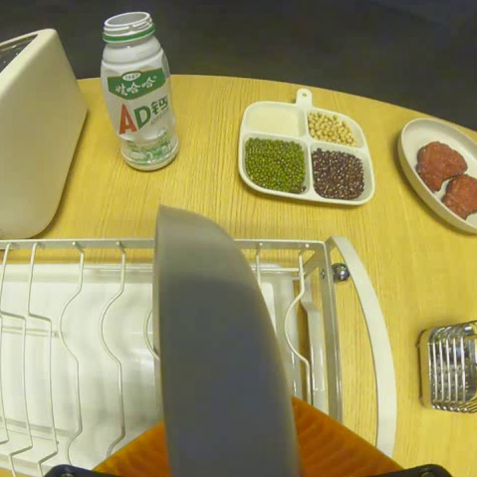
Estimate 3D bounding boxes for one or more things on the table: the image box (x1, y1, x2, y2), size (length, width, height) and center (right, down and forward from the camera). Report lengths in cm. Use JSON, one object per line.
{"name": "white divided plate", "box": [238, 89, 374, 205], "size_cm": [17.9, 15.8, 2.3], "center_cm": [7.9, -14.6, 37.3]}

